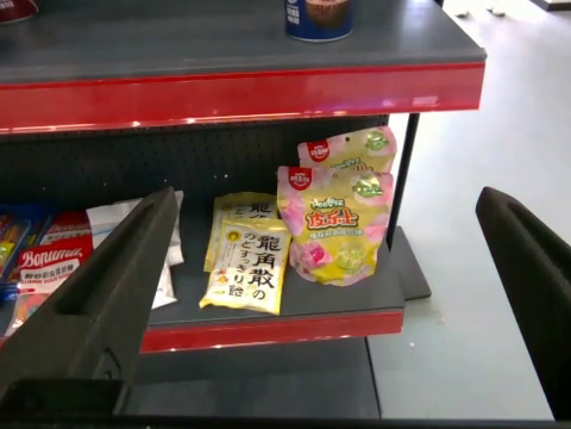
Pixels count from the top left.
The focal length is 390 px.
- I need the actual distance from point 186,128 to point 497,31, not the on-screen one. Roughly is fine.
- 242 cm
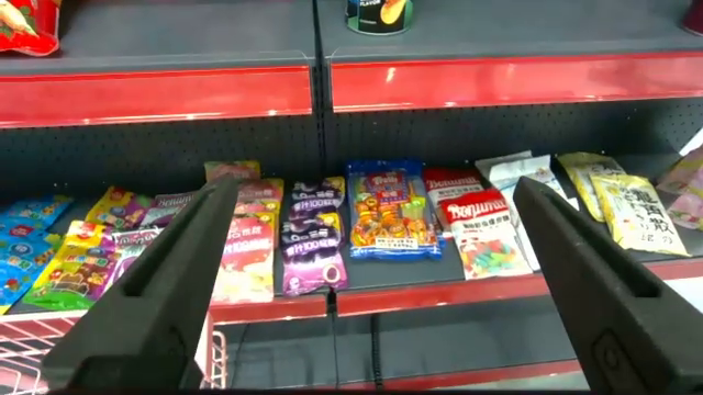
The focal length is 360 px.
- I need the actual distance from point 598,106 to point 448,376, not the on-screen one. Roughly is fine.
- 72 cm
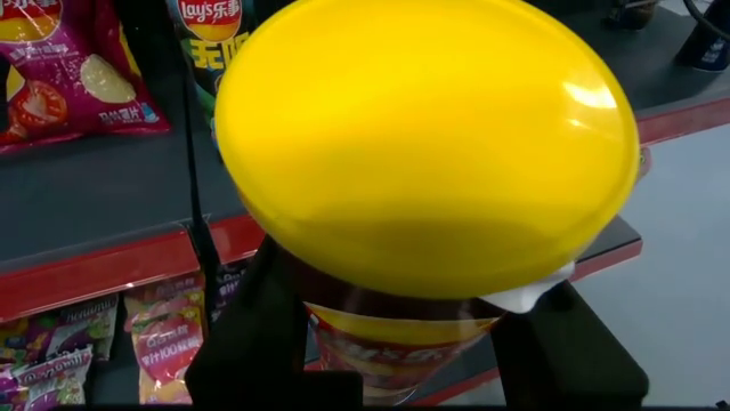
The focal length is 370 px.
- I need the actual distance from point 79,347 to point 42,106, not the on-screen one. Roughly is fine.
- 48 cm
